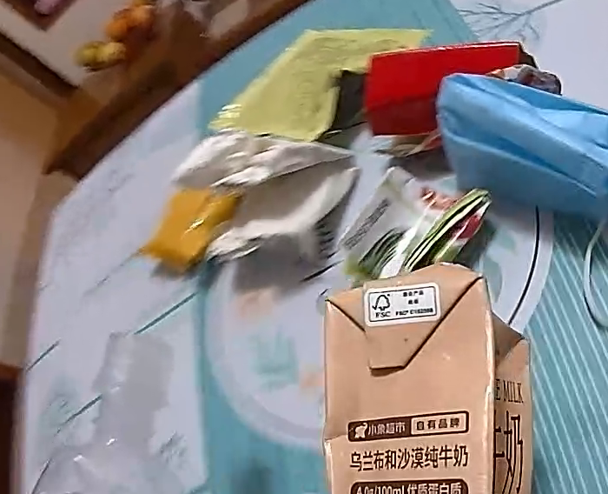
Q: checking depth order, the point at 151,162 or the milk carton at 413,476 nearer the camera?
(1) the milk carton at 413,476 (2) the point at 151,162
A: (1)
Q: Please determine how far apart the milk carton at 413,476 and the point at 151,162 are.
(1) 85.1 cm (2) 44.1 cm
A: (2)
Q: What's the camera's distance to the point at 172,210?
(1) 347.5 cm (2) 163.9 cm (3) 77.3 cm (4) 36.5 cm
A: (4)
